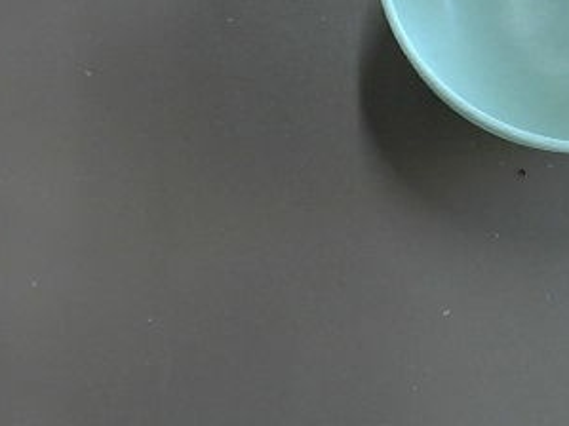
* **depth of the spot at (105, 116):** 34.1 centimetres
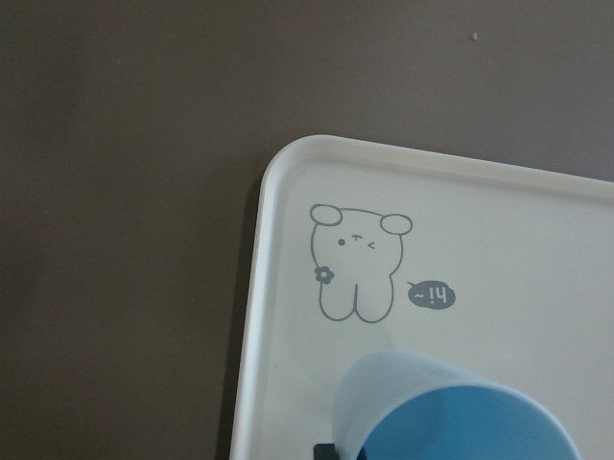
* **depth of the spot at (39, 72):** 23.3 centimetres
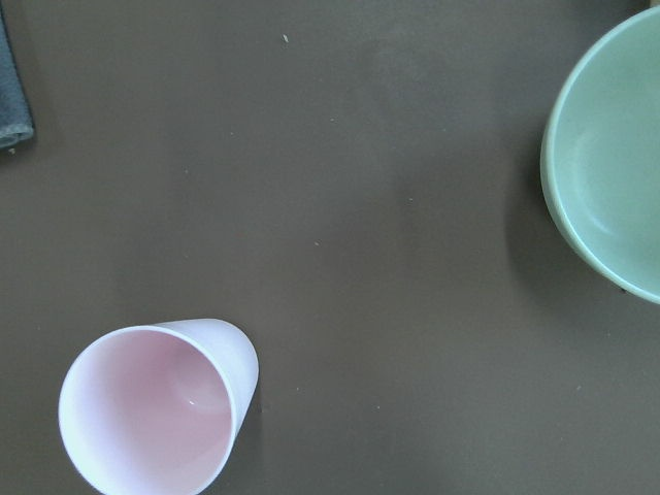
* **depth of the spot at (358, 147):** 27.1 centimetres
